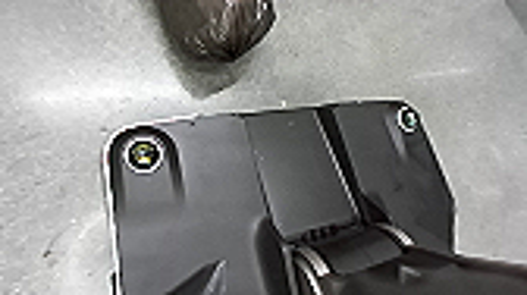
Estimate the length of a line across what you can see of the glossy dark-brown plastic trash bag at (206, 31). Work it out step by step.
True span ≈ 23.0 cm
Endpoints: (170, 31), (265, 31)
Span in the image = 265 − 170 = 95 px
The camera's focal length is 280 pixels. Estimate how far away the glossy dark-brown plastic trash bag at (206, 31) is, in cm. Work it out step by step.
Distance = focal length × true span / span in the image = 280 × 23.0 / 95 = 67.8 cm
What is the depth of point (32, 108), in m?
0.66
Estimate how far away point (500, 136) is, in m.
1.24
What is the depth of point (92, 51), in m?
0.73
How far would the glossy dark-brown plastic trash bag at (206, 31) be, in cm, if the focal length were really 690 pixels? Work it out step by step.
Distance = focal length × true span / span in the image = 690 × 23.0 / 95 = 167.1 cm
